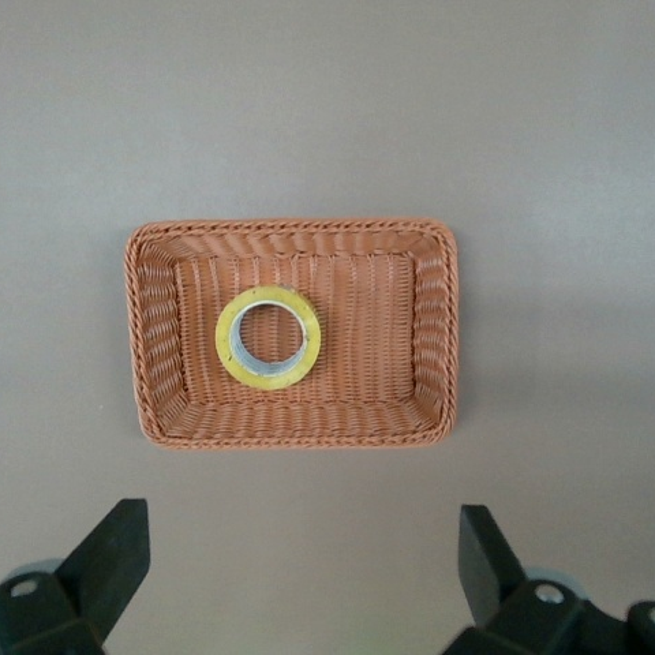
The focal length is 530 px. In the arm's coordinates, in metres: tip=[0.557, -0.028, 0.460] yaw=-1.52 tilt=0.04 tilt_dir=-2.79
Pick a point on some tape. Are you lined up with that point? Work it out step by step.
Tape: pixel (247, 369)
Where the gripper would land: (325, 337)
Gap right in the image: about -0.084 m
Gap up in the image: about -0.027 m
Image right, in the arm's axes = (cos(yaw), sin(yaw)) = (cos(-1.52), sin(-1.52)) = (0.051, -0.999)
Image up, in the arm's axes = (-sin(yaw), cos(yaw)) = (0.999, 0.051)
Move = gap right * image right + gap up * image up = -0.084 * (0.051, -0.999) + (-0.027) * (0.999, 0.051) = (-0.031, 0.083) m
New position = tip + move = (0.557, -0.028) + (-0.031, 0.083) = (0.526, 0.055) m
Length of the move = sqrt((-0.031)^2 + 0.083^2) = 0.089 m
Lined up (within 0.02 m)? 0.089 >= 0.02, so no
